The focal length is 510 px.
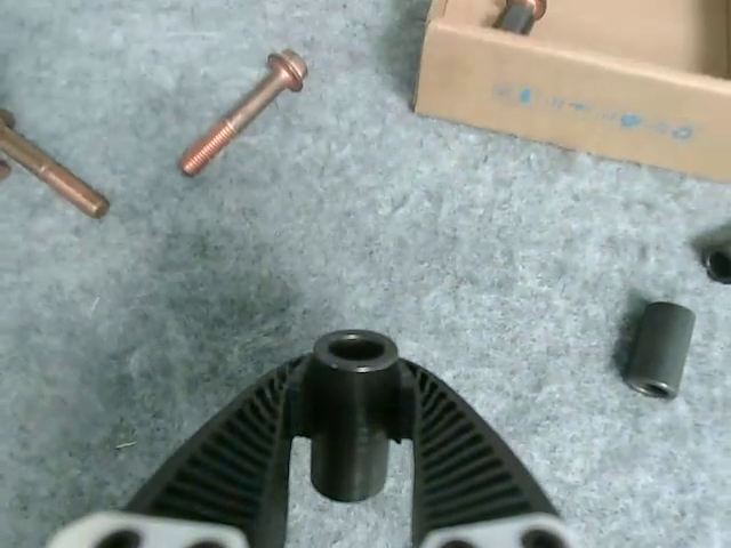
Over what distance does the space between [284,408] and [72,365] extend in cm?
13.4

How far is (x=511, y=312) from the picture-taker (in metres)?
0.210

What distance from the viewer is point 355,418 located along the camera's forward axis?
0.363 feet

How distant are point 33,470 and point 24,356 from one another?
4.3 centimetres

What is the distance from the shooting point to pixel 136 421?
0.621ft

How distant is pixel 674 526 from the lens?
18.2cm

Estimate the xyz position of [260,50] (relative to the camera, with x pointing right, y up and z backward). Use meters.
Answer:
(-0.058, 0.111, -0.257)

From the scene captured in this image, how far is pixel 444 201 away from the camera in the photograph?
0.749ft

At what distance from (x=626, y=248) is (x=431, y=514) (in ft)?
0.587

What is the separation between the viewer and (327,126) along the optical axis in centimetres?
24.2

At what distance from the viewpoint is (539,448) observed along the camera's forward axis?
191 mm

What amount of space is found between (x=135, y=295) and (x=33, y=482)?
0.074 meters

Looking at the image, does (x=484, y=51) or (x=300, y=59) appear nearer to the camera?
(x=484, y=51)

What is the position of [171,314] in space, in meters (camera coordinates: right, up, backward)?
(-0.082, -0.016, -0.205)

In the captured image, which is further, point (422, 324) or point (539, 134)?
point (539, 134)

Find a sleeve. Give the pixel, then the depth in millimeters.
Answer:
[354, 428], 112 millimeters

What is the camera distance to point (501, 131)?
0.790 feet

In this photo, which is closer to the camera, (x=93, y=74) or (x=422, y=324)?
(x=422, y=324)
